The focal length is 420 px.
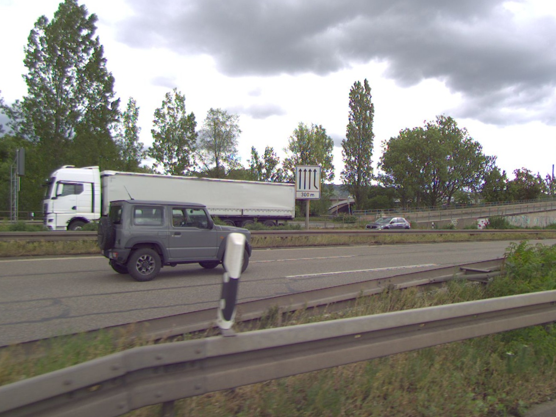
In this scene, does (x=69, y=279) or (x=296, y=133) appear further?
(x=296, y=133)

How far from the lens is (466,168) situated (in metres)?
66.1

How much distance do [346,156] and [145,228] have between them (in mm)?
56578

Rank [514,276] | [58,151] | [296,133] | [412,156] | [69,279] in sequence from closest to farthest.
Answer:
[514,276], [69,279], [58,151], [296,133], [412,156]

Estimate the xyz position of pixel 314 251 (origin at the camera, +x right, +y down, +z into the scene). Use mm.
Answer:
(1419, 1622, 16077)

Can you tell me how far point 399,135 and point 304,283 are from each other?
69077mm

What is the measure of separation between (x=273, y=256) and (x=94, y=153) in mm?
32954

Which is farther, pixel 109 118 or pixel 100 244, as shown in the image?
pixel 109 118

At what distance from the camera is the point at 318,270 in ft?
35.5

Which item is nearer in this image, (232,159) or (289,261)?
(289,261)

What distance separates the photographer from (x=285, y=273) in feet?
32.9

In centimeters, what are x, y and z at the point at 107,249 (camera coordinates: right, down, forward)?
(-347, 80, 843)

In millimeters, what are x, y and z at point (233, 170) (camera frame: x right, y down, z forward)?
(-6253, -5133, 58263)

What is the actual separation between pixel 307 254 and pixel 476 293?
8734mm

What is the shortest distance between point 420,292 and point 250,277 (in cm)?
415

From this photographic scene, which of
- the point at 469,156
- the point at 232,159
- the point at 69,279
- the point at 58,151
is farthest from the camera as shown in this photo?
the point at 469,156

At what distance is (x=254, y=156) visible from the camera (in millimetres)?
60671

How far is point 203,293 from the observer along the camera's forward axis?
24.6 feet

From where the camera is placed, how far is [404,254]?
626 inches

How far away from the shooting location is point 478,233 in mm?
29333

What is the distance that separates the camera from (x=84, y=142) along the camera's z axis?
127ft

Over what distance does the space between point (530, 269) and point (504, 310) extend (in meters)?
4.22

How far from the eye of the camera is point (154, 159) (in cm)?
4843
